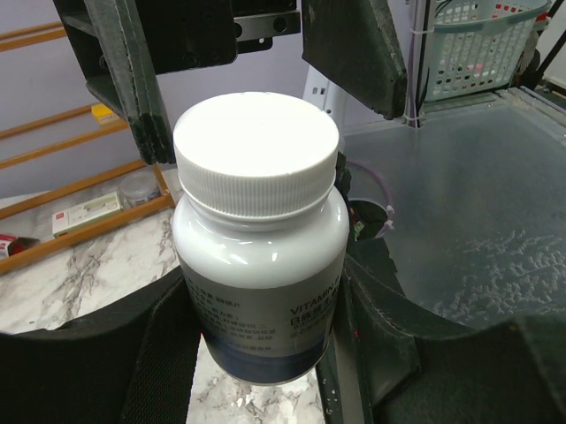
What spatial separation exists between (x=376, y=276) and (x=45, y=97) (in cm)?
67.5

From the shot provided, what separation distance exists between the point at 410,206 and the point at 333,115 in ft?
0.699

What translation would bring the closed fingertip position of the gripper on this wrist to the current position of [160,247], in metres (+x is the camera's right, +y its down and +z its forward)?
(-0.193, 0.031, 0.400)

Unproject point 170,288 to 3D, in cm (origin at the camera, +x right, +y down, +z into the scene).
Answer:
(-3.4, 2.1, 10.0)

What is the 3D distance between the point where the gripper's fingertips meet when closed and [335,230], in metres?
0.064

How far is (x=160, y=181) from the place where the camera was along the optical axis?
24.19 inches

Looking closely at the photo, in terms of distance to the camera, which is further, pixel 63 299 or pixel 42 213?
pixel 42 213

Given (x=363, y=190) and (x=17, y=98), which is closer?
(x=363, y=190)

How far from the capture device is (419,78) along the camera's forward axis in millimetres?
669

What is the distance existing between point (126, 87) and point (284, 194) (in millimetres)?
45

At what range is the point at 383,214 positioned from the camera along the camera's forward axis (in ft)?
1.777

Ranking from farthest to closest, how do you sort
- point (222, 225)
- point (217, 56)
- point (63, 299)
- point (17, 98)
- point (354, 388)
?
point (17, 98) > point (63, 299) > point (217, 56) > point (354, 388) > point (222, 225)

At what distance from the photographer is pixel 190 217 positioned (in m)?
0.089

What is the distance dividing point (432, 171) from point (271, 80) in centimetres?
35.3

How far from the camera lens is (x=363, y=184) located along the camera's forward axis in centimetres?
60.4

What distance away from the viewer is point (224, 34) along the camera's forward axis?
0.142 metres

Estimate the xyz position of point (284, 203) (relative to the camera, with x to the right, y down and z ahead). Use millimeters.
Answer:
(0, -3, 73)

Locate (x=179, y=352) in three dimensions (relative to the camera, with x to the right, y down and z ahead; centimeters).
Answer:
(-3.2, 4.0, 10.2)

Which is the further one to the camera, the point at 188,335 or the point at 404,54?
the point at 404,54

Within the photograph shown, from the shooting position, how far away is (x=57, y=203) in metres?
0.665

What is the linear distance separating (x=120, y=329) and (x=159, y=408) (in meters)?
0.032

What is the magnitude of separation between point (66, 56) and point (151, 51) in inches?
24.39

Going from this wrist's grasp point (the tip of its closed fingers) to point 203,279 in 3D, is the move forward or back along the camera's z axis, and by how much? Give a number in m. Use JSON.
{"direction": "back", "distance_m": 0.062}

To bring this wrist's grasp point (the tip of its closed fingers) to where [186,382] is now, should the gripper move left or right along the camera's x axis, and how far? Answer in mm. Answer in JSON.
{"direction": "left", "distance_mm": 25}

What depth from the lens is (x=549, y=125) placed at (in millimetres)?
666

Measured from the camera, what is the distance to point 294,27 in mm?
154

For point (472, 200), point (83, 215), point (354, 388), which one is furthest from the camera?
point (83, 215)
